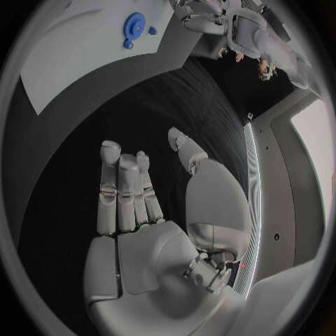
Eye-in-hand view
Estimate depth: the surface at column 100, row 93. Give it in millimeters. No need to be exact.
about 203 millimetres

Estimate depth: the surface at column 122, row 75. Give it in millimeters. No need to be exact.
about 229 millimetres

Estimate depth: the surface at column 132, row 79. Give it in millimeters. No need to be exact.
about 286 millimetres

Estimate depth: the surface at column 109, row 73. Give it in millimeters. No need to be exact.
about 180 millimetres

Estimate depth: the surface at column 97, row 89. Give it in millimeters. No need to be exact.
about 181 millimetres

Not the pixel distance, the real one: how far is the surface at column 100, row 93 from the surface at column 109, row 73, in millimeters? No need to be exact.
about 53 millimetres

